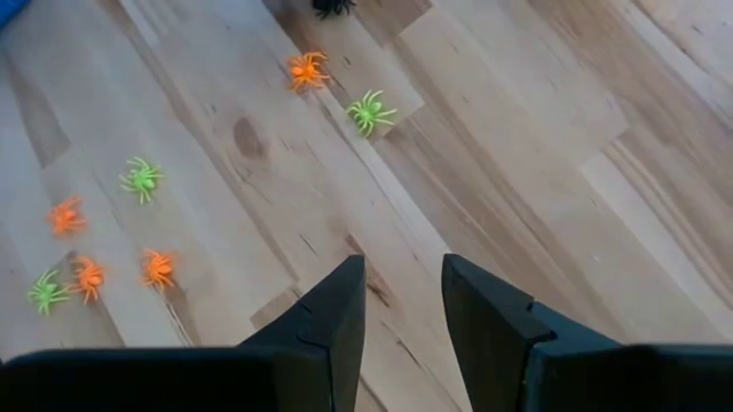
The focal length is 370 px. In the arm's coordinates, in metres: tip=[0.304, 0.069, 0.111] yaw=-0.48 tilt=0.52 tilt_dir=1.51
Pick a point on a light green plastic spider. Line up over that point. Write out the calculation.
Light green plastic spider: pixel (44, 295)
Where the gripper would land: (436, 259)
Error right in the picture ≈ -0.288 m
Error up in the picture ≈ -0.031 m
Picture right, in the arm's axes = (cos(yaw), sin(yaw)) = (cos(-0.48), sin(-0.48)) = (0.887, -0.462)
Picture up, in the arm's axes = (-sin(yaw), cos(yaw)) = (0.462, 0.887)
Move = error right × picture right + error up × picture up = -0.288 × (0.887, -0.462) + (-0.031) × (0.462, 0.887) = (-0.270, 0.106) m
Target = tip + move = (0.304, 0.069) + (-0.270, 0.106) = (0.034, 0.175) m
Distance to move = √((-0.270)² + 0.106²) = 0.290 m
Lined up already (within 0.02 m)? 0.290 ≥ 0.02, so no
